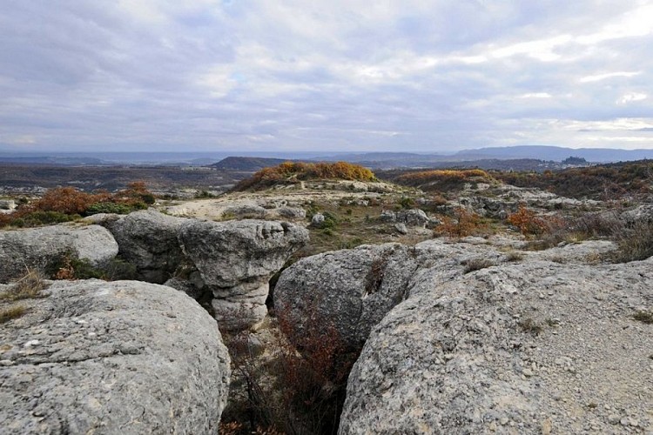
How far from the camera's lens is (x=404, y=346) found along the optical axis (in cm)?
600

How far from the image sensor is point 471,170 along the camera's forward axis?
231 feet

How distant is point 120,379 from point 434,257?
768 cm

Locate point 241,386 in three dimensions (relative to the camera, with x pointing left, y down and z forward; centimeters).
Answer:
(199, 397, 855)

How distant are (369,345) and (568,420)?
3.09 m

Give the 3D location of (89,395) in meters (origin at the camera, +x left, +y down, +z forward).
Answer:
(2.79, 2.09, 4.29)

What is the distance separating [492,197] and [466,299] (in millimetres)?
40536

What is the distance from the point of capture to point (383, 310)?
376 inches

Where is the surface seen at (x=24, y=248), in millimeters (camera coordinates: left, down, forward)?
(10050, 1030, 12141)

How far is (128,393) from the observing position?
14.9ft

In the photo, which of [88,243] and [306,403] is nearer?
[306,403]

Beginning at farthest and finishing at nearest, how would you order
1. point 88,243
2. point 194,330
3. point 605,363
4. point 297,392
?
point 88,243, point 297,392, point 194,330, point 605,363

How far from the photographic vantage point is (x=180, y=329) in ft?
20.9

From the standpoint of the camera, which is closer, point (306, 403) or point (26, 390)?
point (26, 390)

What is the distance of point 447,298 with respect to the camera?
268 inches

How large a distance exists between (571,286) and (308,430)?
5.62m

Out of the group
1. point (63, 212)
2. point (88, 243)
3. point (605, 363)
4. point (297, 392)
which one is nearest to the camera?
point (605, 363)

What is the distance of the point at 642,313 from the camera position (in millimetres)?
5746

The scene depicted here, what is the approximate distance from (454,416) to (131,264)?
13.6m

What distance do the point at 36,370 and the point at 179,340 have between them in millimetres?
1915

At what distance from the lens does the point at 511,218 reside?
83.6 feet

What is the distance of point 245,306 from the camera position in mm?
13680

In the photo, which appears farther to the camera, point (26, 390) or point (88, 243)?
point (88, 243)
